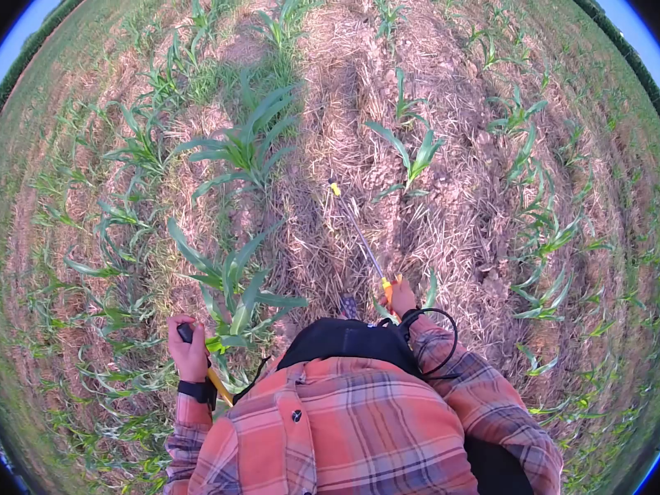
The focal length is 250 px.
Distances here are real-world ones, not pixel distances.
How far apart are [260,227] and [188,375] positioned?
3.403 ft

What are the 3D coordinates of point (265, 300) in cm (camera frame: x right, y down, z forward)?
(-24.1, 19.8, 91.7)

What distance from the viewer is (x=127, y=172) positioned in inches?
46.68

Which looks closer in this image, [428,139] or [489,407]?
[489,407]

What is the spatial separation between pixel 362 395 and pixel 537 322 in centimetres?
153.5

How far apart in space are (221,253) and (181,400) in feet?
3.184

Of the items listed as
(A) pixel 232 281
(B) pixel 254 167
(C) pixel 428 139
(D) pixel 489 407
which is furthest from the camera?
(B) pixel 254 167

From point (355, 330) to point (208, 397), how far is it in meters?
0.281

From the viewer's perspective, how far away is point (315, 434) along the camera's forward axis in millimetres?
176

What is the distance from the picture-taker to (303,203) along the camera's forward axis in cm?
128.6

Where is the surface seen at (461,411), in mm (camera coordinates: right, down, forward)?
(153, 190, 221)

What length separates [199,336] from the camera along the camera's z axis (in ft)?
1.145

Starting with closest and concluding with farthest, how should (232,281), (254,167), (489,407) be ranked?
(489,407) → (232,281) → (254,167)

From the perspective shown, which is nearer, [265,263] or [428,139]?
[428,139]

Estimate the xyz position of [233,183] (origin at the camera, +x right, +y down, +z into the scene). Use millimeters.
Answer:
(-514, -343, 1259)

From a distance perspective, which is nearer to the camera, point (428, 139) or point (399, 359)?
point (399, 359)

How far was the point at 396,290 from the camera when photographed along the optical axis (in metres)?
0.578

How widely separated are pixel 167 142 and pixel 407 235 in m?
1.604

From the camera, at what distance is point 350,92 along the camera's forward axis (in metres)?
1.358

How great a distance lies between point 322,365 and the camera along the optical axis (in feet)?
1.011

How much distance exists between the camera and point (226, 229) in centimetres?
121.3

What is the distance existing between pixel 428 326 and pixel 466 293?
0.935 m

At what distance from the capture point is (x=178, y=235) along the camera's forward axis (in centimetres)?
79.3
